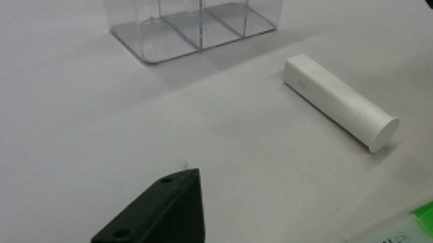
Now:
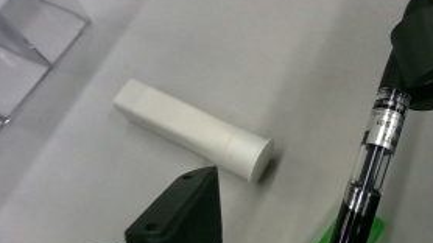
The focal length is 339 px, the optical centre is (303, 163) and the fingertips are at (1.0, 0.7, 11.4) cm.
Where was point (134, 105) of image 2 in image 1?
[301, 66]
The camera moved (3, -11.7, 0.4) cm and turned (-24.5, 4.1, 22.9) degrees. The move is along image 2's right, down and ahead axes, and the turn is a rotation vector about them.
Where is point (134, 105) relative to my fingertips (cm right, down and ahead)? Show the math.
In image 1: (301, 66)
Lens distortion: small
Corrected for the turn = (301, 66) rotated by (24.5, -4.1, -22.9) degrees = (192, -106)
Disparity in y = -106 − 105 = -211 px
Pixels from centre = -106 − 163 = -269 px
Depth = (focal length × move down − pixels from centre × move ahead) ÷ disparity = (339 × (-11.7) − (-269) × 0.4) ÷ (-211) = (-3966.3 − (-107.6)) ÷ (-211) = -3858.7 ÷ (-211) = 18.3 cm
Right of the camera = (x − centre x) × depth ÷ focal length = (134 − 303) × 18.3 ÷ 339 = -9.1 cm
Down from the camera = (y − centre y) × depth ÷ focal length = (105 − 163) × 18.3 ÷ 339 = -3.1 cm
From the fingertips = (right, down, depth) − fingertips = (-9.1, -3.1, 18.3) − (1.0, 0.7, 11.4) = (-10.1, -3.8, 6.9) cm
Between the fingers? no
